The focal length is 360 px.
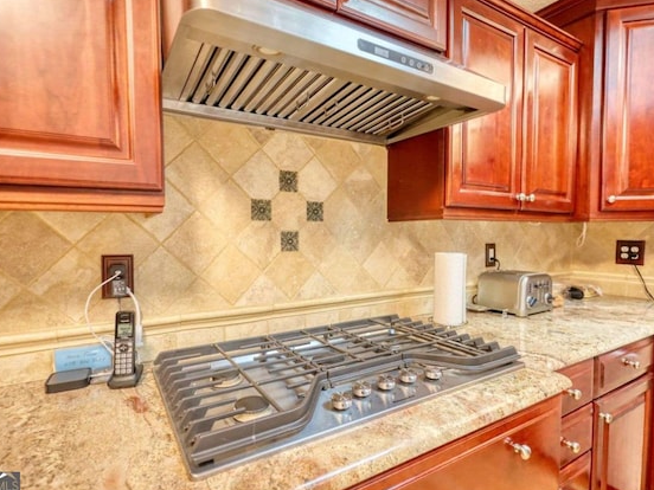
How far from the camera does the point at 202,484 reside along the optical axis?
1.67 feet

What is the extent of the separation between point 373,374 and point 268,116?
827 mm

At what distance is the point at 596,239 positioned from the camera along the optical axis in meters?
2.11

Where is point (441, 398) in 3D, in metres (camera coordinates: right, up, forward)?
(0.24, -0.33, 0.76)

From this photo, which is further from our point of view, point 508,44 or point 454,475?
point 508,44

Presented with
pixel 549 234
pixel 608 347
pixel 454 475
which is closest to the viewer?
pixel 454 475

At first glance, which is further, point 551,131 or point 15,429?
point 551,131

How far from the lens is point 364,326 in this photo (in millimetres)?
1288

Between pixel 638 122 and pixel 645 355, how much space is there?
992 mm

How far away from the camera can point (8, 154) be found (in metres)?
0.57

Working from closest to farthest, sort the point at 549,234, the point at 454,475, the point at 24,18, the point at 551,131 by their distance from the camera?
1. the point at 24,18
2. the point at 454,475
3. the point at 551,131
4. the point at 549,234

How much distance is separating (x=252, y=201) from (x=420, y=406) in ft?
2.52

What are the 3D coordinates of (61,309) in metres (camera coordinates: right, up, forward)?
(-0.68, -0.16, 0.90)

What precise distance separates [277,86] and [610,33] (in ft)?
5.25

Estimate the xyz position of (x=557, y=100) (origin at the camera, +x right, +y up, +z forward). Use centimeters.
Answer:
(98, 62, 152)

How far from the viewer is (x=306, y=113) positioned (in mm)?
1106

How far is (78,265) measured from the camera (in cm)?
91

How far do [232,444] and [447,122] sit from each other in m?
0.99

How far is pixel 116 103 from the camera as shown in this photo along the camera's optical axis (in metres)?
0.66

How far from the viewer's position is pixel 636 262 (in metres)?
1.95

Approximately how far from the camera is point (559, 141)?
154cm

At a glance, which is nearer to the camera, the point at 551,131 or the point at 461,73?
the point at 461,73

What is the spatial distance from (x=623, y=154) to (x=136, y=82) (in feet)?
6.27
